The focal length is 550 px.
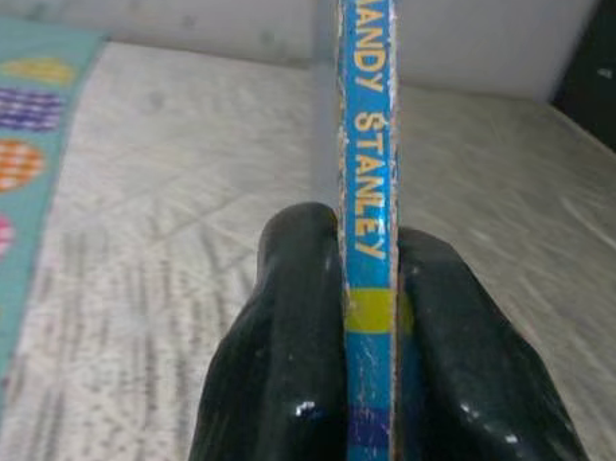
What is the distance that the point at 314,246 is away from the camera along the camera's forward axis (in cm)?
7.7

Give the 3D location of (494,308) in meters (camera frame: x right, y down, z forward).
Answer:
(0.024, 0.010, 0.070)

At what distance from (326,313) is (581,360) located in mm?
713

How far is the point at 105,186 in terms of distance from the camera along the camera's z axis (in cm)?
75.2

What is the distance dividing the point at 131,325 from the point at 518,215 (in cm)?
68.3

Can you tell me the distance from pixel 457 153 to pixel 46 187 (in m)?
0.759

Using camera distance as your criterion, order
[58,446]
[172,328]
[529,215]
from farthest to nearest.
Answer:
[529,215] → [172,328] → [58,446]

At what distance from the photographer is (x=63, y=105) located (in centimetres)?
89.4

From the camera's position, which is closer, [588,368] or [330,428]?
[330,428]

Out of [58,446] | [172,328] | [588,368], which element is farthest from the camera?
[588,368]

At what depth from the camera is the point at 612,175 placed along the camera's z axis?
47.60 inches

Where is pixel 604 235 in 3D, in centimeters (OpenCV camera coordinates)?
(53.3, 0.9, 97.1)

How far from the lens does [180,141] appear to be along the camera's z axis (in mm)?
890

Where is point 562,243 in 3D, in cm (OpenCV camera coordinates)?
(42.6, 2.2, 90.6)

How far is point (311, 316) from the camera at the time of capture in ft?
0.216

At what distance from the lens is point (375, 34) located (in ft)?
0.230

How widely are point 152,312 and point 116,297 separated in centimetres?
4.4

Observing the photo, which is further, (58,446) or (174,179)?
(174,179)

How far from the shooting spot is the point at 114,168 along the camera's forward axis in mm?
789

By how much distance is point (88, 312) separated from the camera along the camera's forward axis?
0.569 meters

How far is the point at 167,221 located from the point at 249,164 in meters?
0.206

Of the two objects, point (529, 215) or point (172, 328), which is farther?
point (529, 215)

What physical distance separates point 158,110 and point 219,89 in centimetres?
17.9
